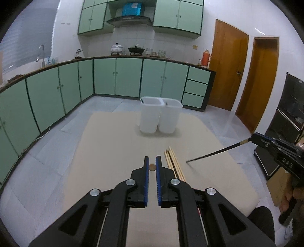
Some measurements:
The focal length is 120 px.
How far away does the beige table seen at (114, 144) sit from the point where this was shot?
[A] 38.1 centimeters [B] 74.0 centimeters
A
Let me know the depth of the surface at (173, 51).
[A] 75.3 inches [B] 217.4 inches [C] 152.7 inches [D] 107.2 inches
A
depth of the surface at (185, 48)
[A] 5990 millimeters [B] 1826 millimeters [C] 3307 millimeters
B
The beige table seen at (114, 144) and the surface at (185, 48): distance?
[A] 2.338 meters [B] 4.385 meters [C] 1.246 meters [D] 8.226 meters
A
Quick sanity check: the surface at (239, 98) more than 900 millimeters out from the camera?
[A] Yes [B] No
A
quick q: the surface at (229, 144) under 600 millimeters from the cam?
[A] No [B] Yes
A
